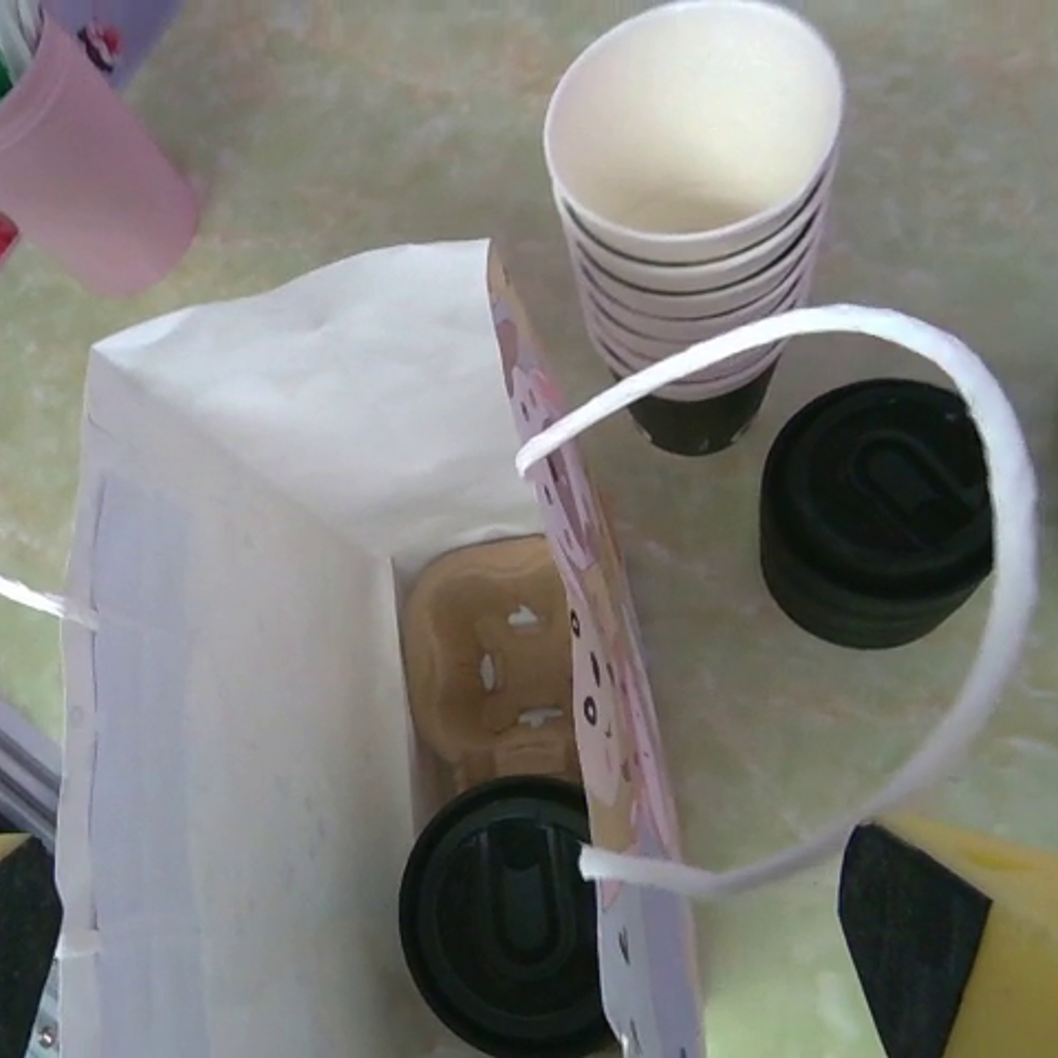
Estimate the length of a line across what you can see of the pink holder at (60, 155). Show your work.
Physical size ~ 14.9 cm
Edge pixels: (3, 100), (159, 277)
Size in pixels = sqrt((159 - 3)**2 + (277 - 100)**2) = 236 px
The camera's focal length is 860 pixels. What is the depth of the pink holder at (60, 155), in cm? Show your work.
Depth = focal length * physical size / size in pixels = 860 * 14.9 / 236 = 54.3 cm
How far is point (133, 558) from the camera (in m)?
0.23
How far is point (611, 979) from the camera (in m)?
0.15
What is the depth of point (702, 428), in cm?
39.4
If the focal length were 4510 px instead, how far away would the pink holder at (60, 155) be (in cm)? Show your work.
Depth = focal length * physical size / size in pixels = 4510 * 14.9 / 236 = 284.7 cm
